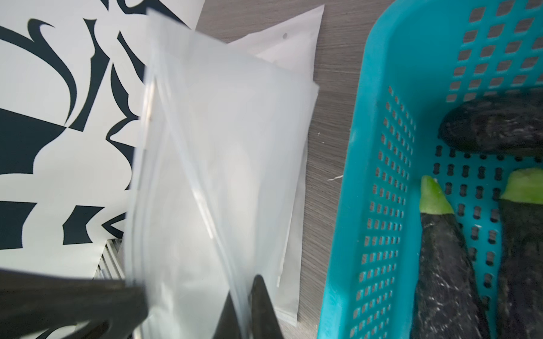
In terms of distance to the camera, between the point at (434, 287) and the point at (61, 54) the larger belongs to the point at (61, 54).
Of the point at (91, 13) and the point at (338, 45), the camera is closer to the point at (338, 45).
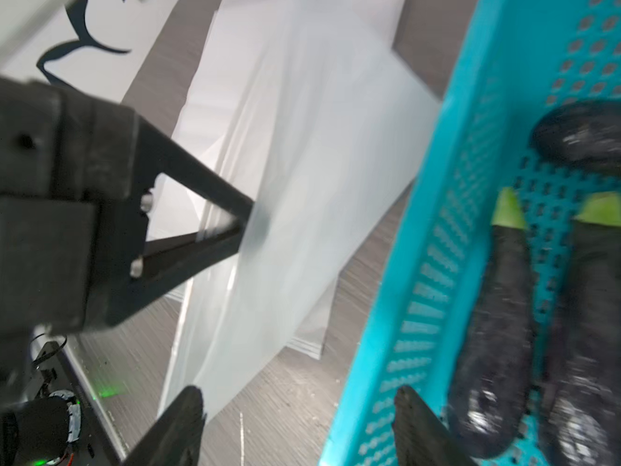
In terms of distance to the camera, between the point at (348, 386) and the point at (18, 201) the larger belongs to the point at (348, 386).
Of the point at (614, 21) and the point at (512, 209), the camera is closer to the point at (614, 21).
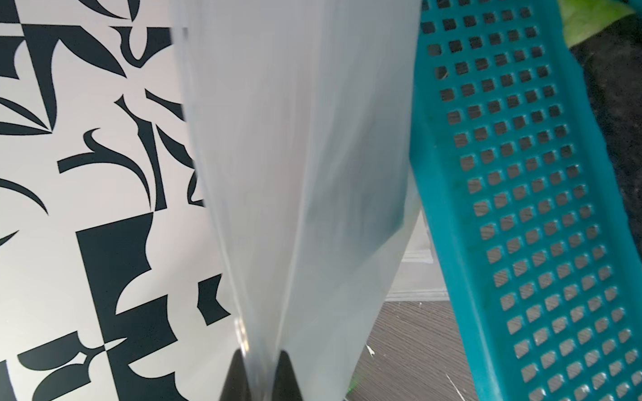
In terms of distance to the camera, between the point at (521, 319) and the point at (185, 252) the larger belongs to the point at (185, 252).
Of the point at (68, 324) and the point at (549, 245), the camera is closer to the point at (549, 245).
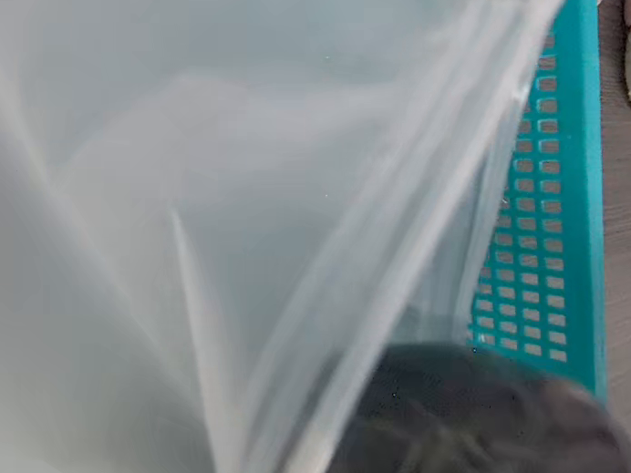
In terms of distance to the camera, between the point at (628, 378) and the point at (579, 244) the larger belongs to the point at (628, 378).
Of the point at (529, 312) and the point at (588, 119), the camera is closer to the point at (588, 119).
